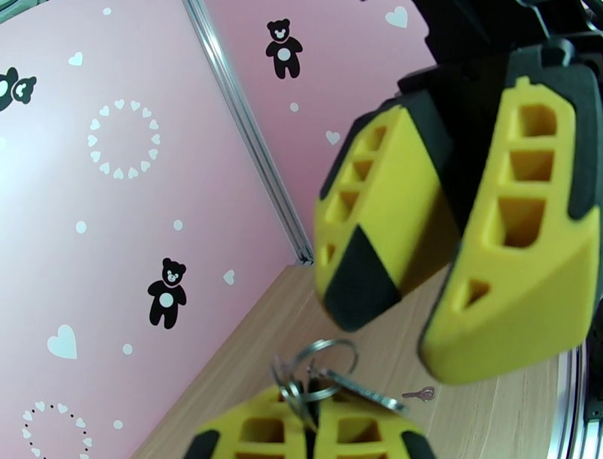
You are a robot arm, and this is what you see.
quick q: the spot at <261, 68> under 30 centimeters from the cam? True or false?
False
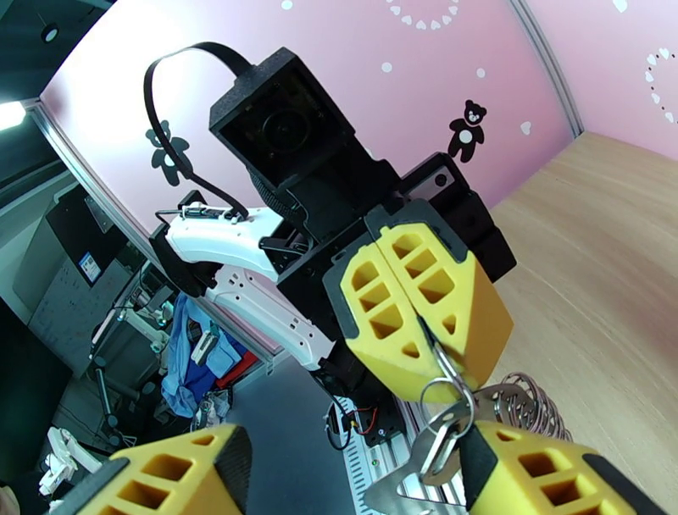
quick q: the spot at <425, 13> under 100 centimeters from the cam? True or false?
True
